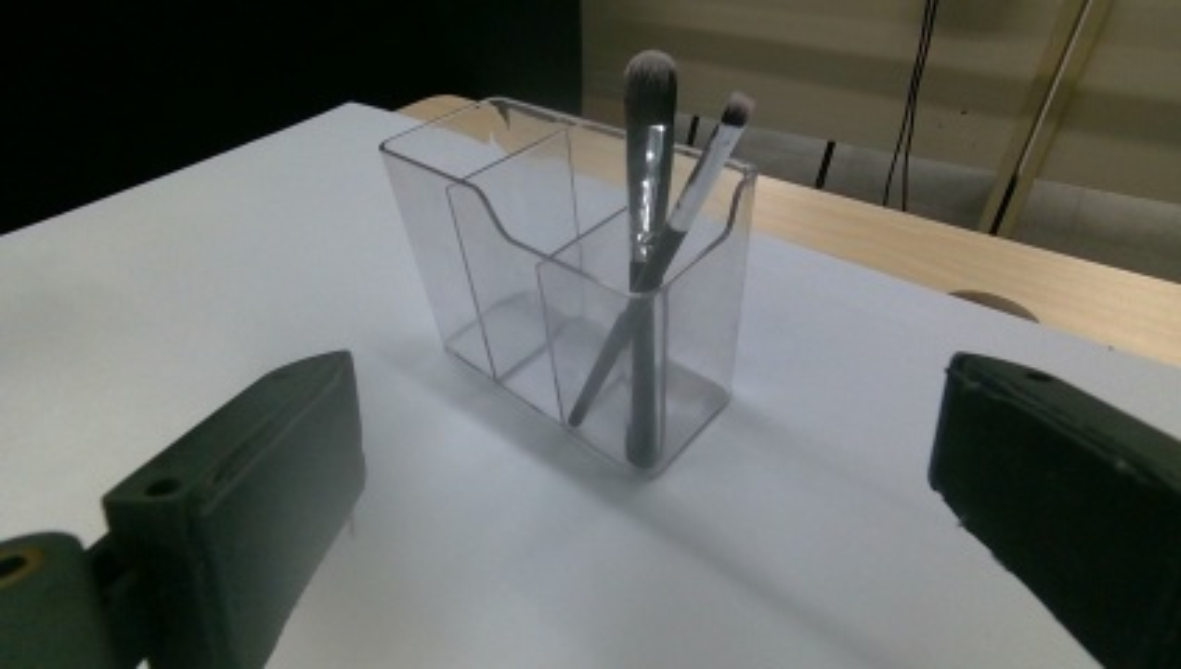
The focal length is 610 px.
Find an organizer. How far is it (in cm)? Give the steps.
Position in the image: (505, 171)
Endpoints: (411, 239), (735, 330)
Span in pixels = sqrt((735 - 411)^2 + (330 - 239)^2) = 337 px
Physical span: about 13.1 cm
Depth = focal length * physical span / span in pixels = 610 * 13.1 / 337 = 23.7 cm
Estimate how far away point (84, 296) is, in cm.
35.0
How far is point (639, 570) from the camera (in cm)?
19.6
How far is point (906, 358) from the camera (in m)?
0.26
